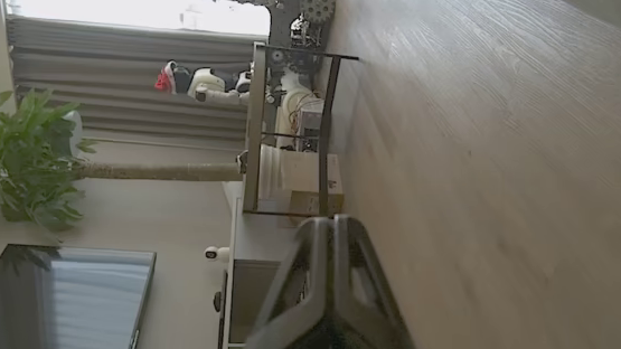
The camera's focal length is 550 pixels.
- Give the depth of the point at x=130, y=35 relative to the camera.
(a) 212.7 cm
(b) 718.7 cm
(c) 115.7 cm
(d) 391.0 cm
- d
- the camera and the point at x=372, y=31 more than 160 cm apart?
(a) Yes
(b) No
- a
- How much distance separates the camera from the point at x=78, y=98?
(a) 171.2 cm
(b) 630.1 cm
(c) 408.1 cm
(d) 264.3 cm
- c
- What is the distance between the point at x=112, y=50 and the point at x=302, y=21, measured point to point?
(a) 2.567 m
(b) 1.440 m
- b
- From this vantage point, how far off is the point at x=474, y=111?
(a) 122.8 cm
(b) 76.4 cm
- a
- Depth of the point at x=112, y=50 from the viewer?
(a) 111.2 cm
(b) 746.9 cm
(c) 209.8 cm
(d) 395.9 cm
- d
